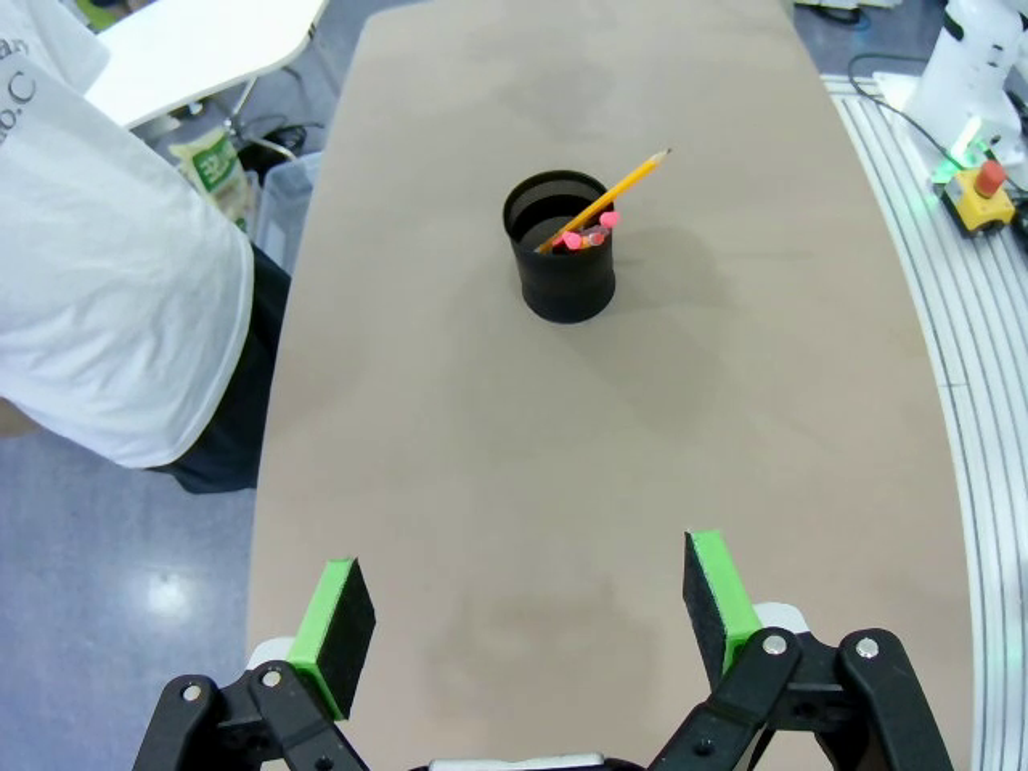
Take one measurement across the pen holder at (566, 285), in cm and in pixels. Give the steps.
Physical size ≈ 12.6 cm
Edges: (548, 172), (574, 322)
Apparent size = √((574 − 548)² + (322 − 172)²) = 152 px
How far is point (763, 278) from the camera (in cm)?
47.9
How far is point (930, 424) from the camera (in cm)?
40.6
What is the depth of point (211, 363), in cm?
65.4
